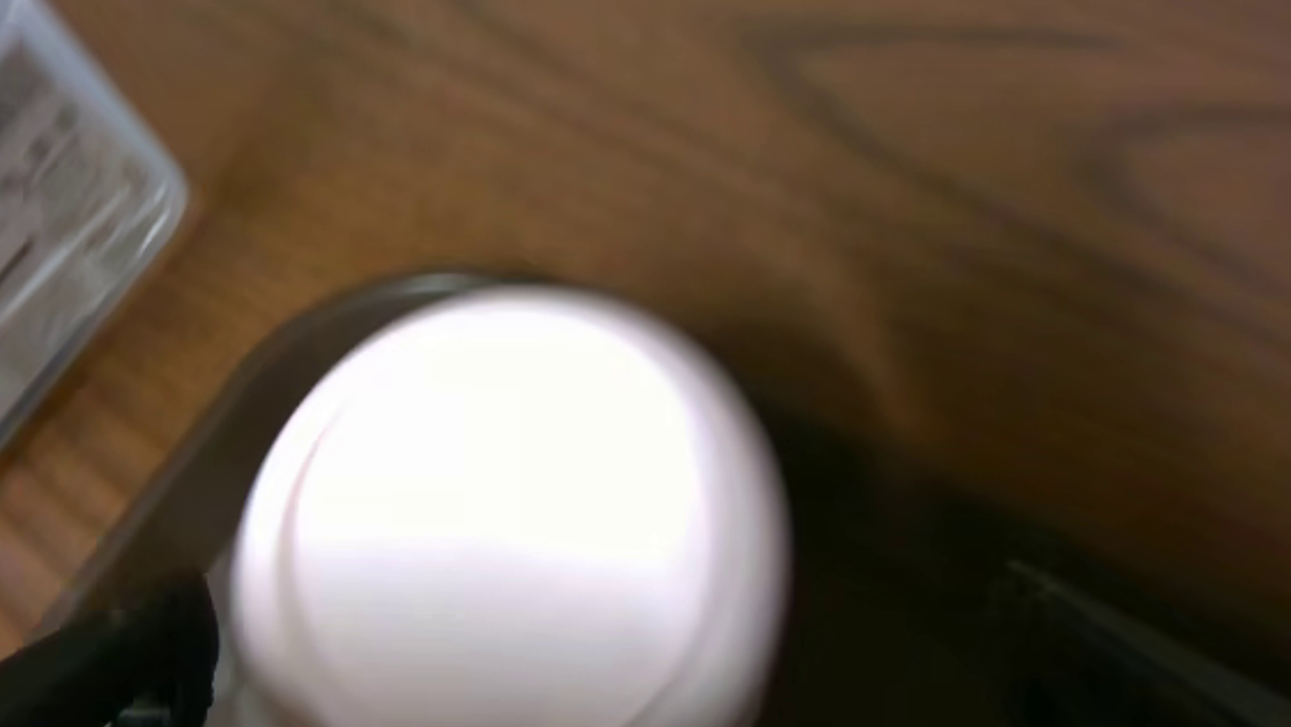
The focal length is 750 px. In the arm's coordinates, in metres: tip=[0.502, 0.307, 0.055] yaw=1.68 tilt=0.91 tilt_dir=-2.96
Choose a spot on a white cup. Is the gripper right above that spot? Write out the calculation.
White cup: pixel (498, 521)
Going straight down, the gripper lands at: (604, 631)
Offset right in the picture ≈ -0.009 m
Offset up in the picture ≈ 0.008 m
Picture right, in the arm's axes = (cos(yaw), sin(yaw)) = (cos(1.68), sin(1.68)) = (-0.109, 0.994)
Picture up, in the arm's axes = (-sin(yaw), cos(yaw)) = (-0.994, -0.109)
Move = offset right · picture right + offset up · picture up = -0.009 · (-0.109, 0.994) + 0.008 · (-0.994, -0.109) = (-0.007, -0.010) m
New position = tip + move = (0.502, 0.307) + (-0.007, -0.010) = (0.495, 0.297) m
Distance to move = √((-0.007)² + (-0.010)²) = 0.012 m
Lined up (within 0.02 m)? 0.012 < 0.02, so yes
